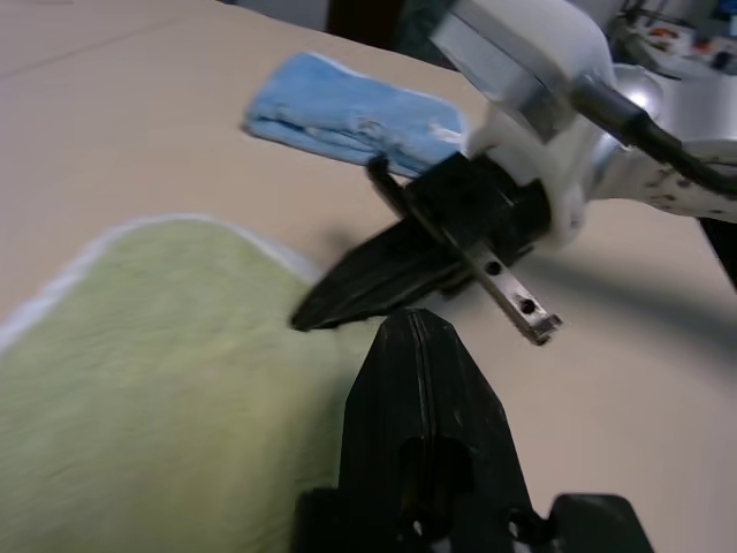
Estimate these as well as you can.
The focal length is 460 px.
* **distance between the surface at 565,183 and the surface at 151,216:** 0.224 meters
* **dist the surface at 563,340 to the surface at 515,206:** 0.111 meters
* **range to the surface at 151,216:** 0.265 meters
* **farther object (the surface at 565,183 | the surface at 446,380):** The surface at 565,183
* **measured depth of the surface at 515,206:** 0.184 meters
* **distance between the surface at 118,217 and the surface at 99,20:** 0.372 meters
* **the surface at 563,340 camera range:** 0.258 meters
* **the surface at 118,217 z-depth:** 0.258 meters
